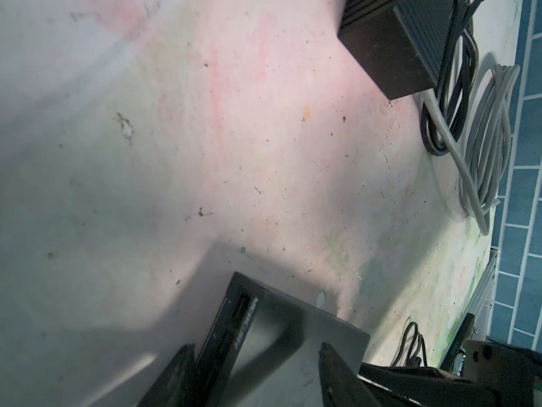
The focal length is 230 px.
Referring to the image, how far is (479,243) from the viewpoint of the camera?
459mm

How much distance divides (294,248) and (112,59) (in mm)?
106

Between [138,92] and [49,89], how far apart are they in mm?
22

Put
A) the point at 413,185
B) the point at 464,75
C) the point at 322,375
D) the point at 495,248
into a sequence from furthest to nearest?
the point at 495,248 → the point at 464,75 → the point at 413,185 → the point at 322,375

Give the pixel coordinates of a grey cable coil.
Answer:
(481,148)

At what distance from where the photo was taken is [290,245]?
0.408 feet

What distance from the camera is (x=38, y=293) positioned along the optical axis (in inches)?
2.34

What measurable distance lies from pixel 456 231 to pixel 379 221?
0.23 m

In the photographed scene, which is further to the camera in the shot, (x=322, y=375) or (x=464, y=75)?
(x=464, y=75)

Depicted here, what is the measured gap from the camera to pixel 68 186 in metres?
0.06

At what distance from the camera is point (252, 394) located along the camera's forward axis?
8.6cm

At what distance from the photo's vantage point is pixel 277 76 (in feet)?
0.36

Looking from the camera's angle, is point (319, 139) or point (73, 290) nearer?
point (73, 290)

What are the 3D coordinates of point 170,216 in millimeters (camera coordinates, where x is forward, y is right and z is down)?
(82, -38, 5)

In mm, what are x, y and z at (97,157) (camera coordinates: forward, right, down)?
(67, -54, -13)

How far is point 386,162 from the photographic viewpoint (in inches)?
7.26

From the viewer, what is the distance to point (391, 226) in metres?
0.20

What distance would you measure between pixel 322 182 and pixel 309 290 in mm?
61
